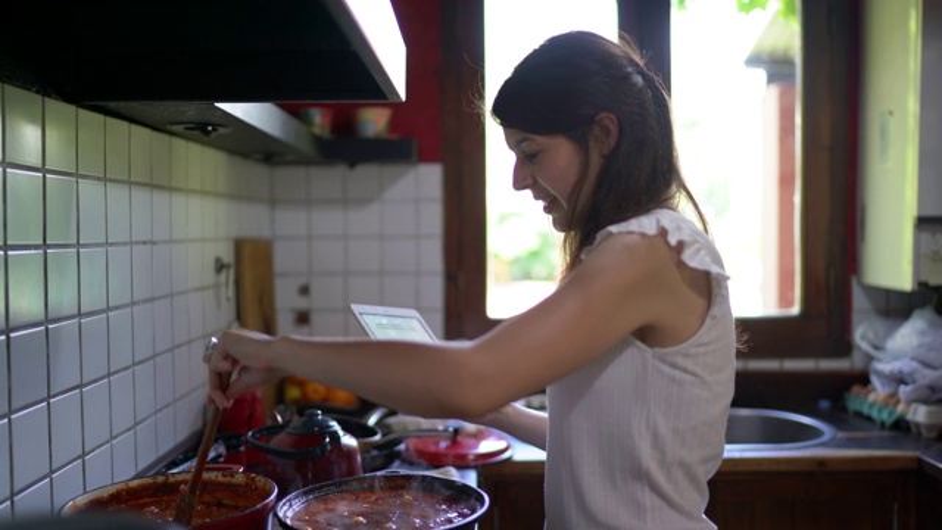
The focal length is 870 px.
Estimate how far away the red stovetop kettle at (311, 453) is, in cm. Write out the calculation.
Edges: (261, 469), (356, 438)
Actual size ≈ 16.3 cm
Size in the image = √((356 − 261)² + (469 − 438)²) = 100 px
Depth = focal length × actual size ÷ size in the image = 870 × 16.3 ÷ 100 = 141.8 cm
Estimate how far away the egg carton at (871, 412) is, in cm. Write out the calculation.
Edges: (844, 397), (904, 418)
Actual size ≈ 16.1 cm
Size in the image = √((904 − 844)² + (418 − 397)²) = 64 px
Depth = focal length × actual size ÷ size in the image = 870 × 16.1 ÷ 64 = 218.9 cm
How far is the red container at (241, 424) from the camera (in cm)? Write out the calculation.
Edges: (255, 389), (247, 467)
Actual size ≈ 17.2 cm
Size in the image = √((255 − 247)² + (467 − 389)²) = 78 px
Depth = focal length × actual size ÷ size in the image = 870 × 17.2 ÷ 78 = 191.8 cm
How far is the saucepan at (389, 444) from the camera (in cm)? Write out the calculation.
Edges: (332, 418), (452, 432)
Actual size ≈ 24.8 cm
Size in the image = √((452 − 332)² + (432 − 418)²) = 121 px
Depth = focal length × actual size ÷ size in the image = 870 × 24.8 ÷ 121 = 178.3 cm
